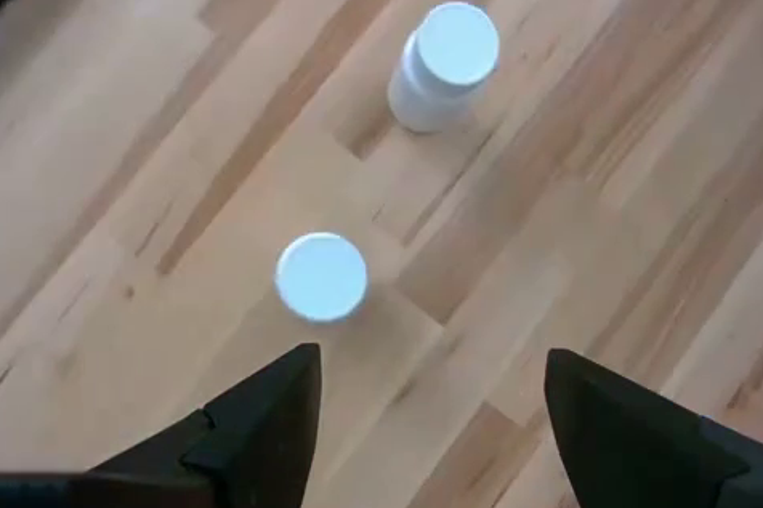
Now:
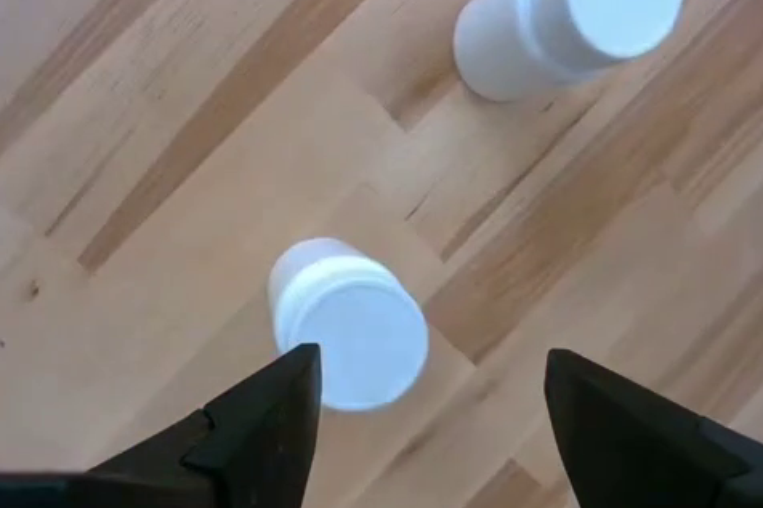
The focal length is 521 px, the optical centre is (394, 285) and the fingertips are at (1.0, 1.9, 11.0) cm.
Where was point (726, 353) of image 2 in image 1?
[658, 304]
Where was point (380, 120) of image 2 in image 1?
[346, 156]
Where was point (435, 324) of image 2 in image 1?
[406, 295]
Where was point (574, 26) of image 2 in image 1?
[428, 68]
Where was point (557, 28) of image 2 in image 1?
[424, 72]
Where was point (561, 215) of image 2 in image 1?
[491, 206]
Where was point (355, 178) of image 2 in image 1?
[333, 195]
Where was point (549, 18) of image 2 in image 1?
[418, 67]
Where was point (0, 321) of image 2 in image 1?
[109, 316]
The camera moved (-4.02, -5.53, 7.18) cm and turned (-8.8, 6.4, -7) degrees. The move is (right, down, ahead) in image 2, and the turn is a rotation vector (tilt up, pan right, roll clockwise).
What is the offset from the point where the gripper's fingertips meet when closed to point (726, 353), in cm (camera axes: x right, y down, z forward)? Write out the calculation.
Same point in image 1: (658, 304)
Lens distortion: small
Without the rotation = (658, 304) rotated by (8.8, -6.4, 7) degrees = (590, 252)
Shift in x = 590 - 726 = -136 px
Pixels from centre = 590 - 394 = 196 px
Depth = (focal length * move right - pixels from centre * move ahead) / shift = (521 * (-4.02) - 196 * 7.18) / (-136) = (-2094.42 - 1407.28) / (-136) = -3501.7 / (-136) = 25.7 cm
Right of the camera ≈ 16.6 cm
Down from the camera ≈ 3.4 cm
Offset = (right, down, depth) - fingertips = (16.6, 3.4, 25.7) - (1.0, 1.9, 11.0) = (15.6, 1.5, 14.7) cm
Between the fingers? no
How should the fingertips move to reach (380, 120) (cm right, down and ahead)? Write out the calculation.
Same point in image 1: (346, 156)
Lens distortion: small
Without the rotation = (346, 156) rotated by (8.8, -6.4, 7) degrees = (305, 55)
Shift in x = 305 - 380 = -75 px
Pixels from centre = 305 - 394 = -89 px
Depth = (focal length * move right - pixels from centre * move ahead) / shift = (521 * (-4.02) - (-89) * 7.18) / (-75) = (-2094.42 - (-639.02)) / (-75) = -1455.4 / (-75) = 19.4 cm
Right of the camera = (x - centre x) * depth / focal length = (380 - 394) * 19.4 / 521 = -0.5 cm
Down from the camera = (y - centre y) * depth / focal length = (120 - 285) * 19.4 / 521 = -6.1 cm
Offset = (right, down, depth) - fingertips = (-0.5, -6.1, 19.4) - (1.0, 1.9, 11.0) = (-1.5, -8.0, 8.4) cm
Between the fingers? no
